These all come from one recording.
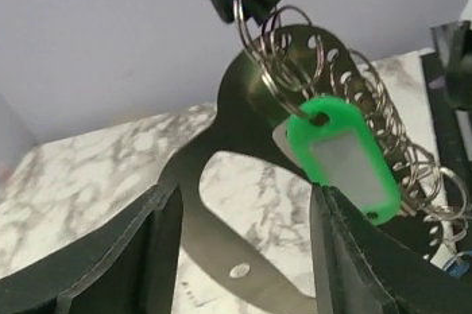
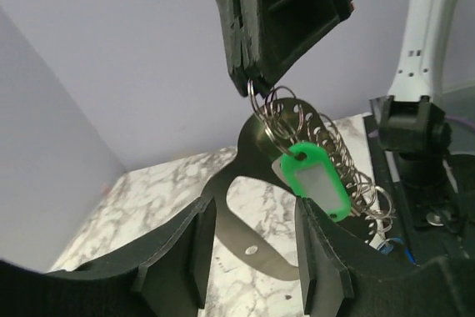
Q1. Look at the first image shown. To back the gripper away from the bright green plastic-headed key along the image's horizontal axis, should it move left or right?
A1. left

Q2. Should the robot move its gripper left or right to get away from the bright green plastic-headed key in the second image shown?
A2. left

